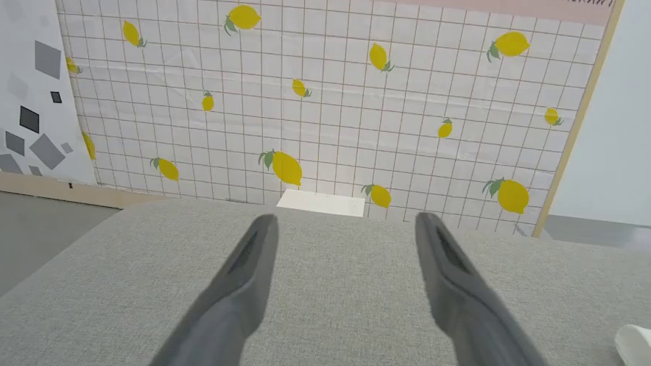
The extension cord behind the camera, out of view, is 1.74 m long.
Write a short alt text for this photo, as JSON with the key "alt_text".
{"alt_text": "A gripper's view over a mostly bare grey surface, with a lemon-patterned grid sheet standing behind it."}
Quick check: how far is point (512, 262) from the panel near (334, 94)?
618 mm
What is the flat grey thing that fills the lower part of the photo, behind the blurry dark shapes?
A grey tabletop
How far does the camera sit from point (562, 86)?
806 mm
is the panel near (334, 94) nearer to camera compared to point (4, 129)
yes
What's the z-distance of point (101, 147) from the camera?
1050 mm
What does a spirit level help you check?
Whether a surface is level or plumb
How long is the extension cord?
The extension cord is 1.74 m long.
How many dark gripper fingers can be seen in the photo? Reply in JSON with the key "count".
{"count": 2}
